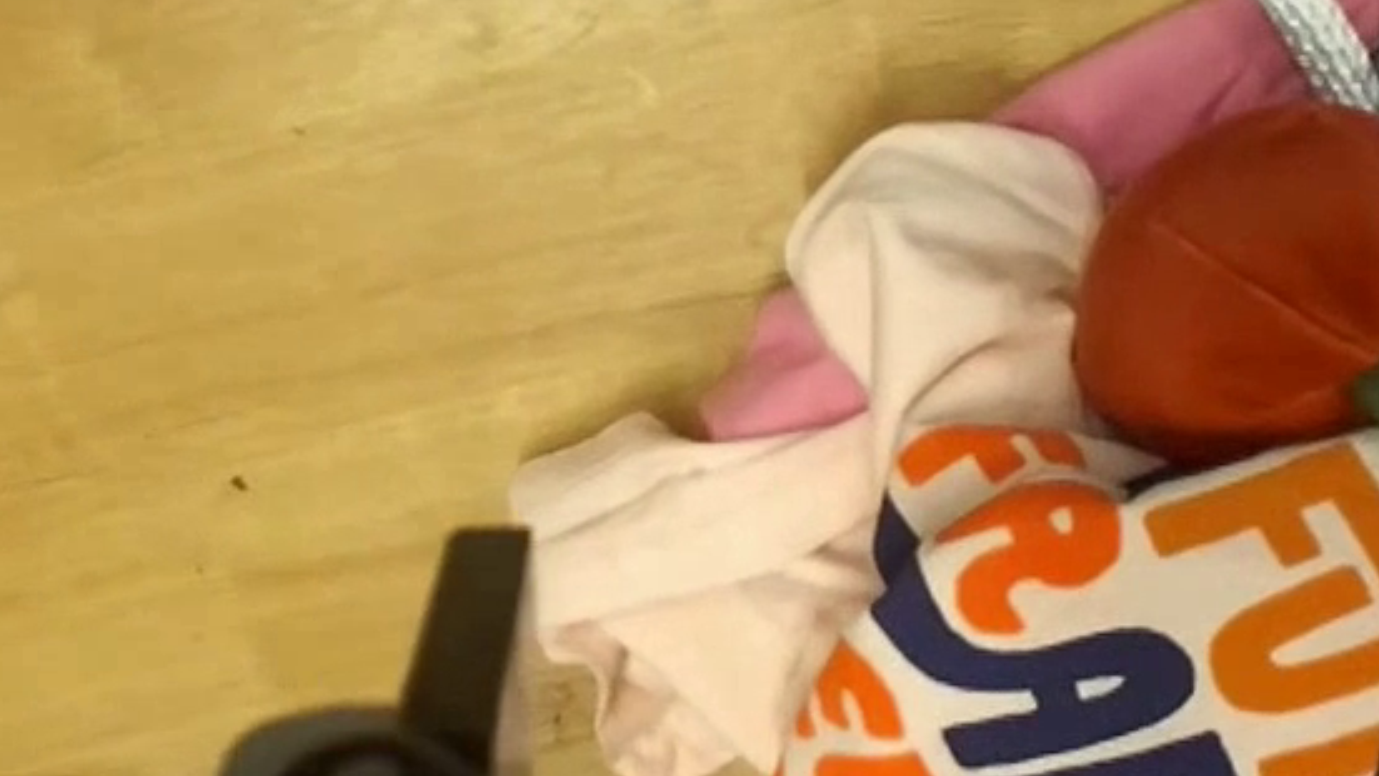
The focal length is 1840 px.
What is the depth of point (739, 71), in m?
0.430
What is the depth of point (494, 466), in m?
0.470
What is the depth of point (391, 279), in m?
0.458
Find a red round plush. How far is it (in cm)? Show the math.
Pixel: (1295, 239)
Edges: (1237, 118), (1314, 437)
Size in the image = √((1314 − 1237)² + (437 − 118)²) = 328 px
Physical size ≈ 6.4 cm
Distance from the camera = focal length × physical size / size in the image = 1840 × 6.4 / 328 = 35.9 cm
